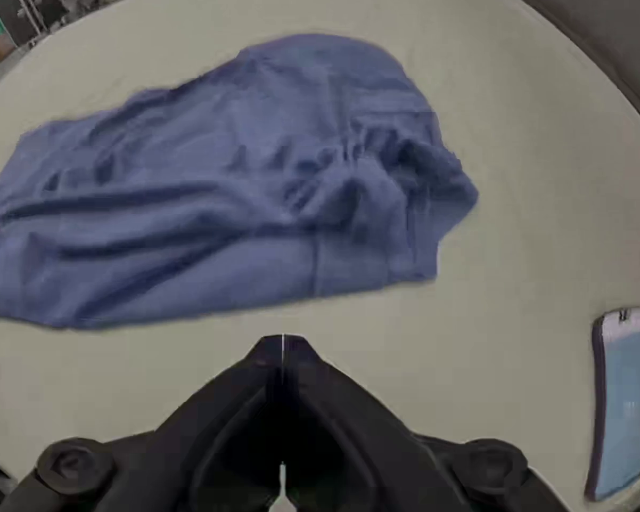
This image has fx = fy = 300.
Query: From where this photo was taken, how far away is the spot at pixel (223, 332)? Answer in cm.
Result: Around 20.9 centimetres.
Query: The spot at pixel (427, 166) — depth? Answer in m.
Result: It's about 0.250 metres away.
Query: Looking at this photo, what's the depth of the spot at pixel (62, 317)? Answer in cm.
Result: About 20.2 centimetres.
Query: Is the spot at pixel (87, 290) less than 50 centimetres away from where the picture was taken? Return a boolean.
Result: true
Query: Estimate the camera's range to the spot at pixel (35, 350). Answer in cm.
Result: It's roughly 19.6 centimetres from the lens.
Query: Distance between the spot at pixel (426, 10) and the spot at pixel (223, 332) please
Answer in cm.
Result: Estimated: 62.0 centimetres.
